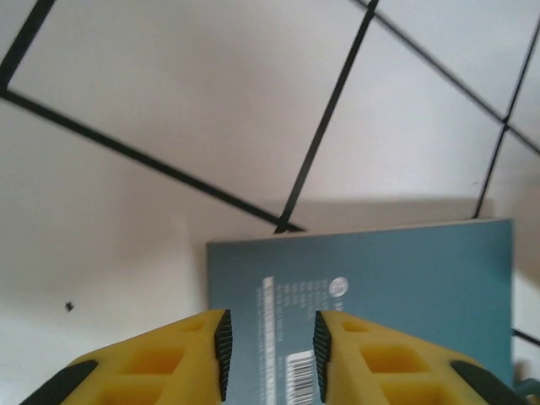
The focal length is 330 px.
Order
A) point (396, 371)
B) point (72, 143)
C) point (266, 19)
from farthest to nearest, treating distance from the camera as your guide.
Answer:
point (266, 19)
point (72, 143)
point (396, 371)

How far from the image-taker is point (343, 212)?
0.14 meters

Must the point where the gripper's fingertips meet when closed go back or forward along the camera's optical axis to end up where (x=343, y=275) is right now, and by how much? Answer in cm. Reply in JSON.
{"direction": "forward", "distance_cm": 3.1}

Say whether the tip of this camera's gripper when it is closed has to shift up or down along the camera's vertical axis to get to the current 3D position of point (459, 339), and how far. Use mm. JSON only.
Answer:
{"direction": "down", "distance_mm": 26}

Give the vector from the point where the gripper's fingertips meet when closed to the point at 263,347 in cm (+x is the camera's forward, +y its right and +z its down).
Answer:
(2.0, -0.3, 1.5)

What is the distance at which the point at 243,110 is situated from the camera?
12.3 centimetres

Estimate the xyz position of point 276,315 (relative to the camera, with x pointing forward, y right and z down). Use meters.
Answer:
(0.115, 0.003, 0.038)

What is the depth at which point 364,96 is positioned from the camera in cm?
14.3

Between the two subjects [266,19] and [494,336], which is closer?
[266,19]

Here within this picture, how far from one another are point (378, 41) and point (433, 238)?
0.09 m

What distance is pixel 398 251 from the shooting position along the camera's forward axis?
13.3 cm

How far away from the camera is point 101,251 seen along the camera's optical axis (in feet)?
0.35

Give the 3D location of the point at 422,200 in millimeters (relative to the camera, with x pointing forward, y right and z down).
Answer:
(157, 73, -2)

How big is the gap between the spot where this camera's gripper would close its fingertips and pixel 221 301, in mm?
22

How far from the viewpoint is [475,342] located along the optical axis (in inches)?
5.94

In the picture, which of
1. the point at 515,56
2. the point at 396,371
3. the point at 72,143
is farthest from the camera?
the point at 515,56

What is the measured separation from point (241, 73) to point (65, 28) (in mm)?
57

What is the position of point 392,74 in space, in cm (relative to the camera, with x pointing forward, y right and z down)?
(14.8, 5.6, -5.8)

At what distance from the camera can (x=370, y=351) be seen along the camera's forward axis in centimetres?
7.0

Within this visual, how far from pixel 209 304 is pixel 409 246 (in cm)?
8.3

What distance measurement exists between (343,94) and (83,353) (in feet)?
0.44

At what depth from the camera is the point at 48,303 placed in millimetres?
101

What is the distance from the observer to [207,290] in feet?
0.35

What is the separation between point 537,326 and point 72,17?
26.8cm

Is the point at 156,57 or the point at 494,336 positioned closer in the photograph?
the point at 156,57

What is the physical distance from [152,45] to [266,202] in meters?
0.07

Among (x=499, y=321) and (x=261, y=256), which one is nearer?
(x=261, y=256)
